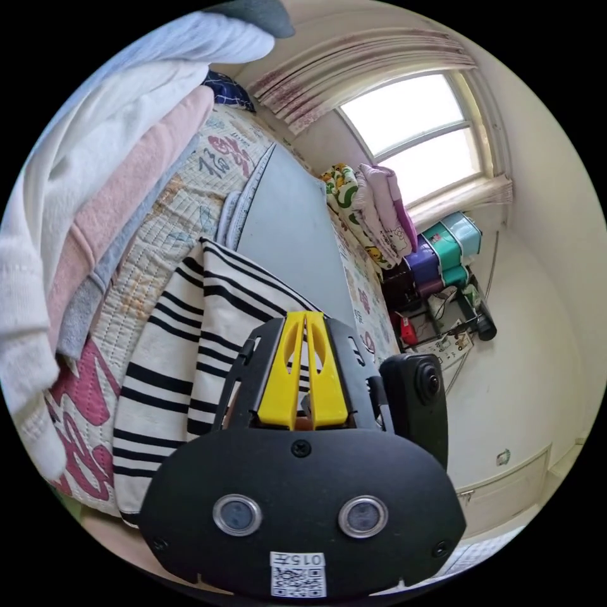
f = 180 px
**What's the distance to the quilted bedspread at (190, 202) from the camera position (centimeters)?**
It's 30.8 centimeters away.

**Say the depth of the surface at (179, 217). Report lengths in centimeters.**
Its depth is about 28.0 centimeters.

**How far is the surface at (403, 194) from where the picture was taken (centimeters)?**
Approximately 217.3 centimeters.

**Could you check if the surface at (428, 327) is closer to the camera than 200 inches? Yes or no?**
yes

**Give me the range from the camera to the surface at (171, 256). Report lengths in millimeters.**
246 millimeters, roughly.

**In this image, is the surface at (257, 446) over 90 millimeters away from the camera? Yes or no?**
no

